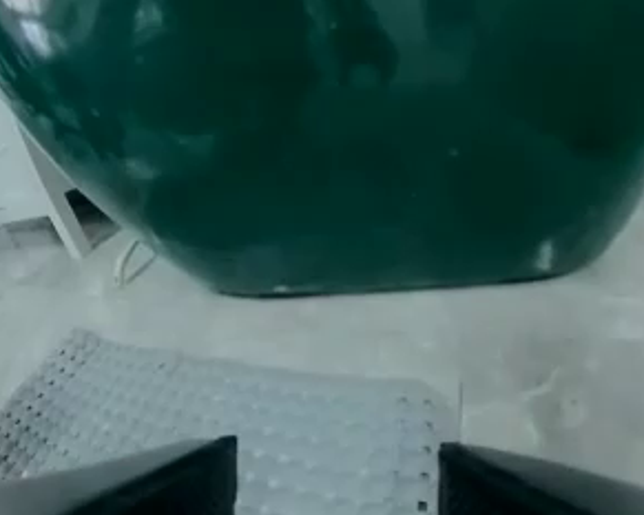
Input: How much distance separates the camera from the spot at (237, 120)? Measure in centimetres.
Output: 30.9 centimetres
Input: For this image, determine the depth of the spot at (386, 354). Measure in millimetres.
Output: 401 millimetres
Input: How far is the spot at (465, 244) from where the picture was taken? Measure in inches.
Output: 15.8 inches
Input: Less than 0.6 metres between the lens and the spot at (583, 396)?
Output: Yes
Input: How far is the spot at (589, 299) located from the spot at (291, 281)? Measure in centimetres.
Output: 44.4 centimetres
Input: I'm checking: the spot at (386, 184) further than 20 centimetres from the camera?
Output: Yes
